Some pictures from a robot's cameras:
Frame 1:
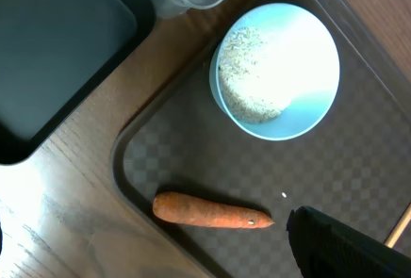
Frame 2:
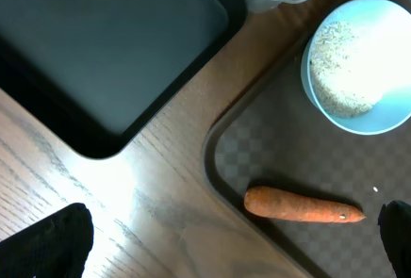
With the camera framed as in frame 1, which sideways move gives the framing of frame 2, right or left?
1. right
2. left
2
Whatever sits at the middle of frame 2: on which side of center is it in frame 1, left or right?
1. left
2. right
1
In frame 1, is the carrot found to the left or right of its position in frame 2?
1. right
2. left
2
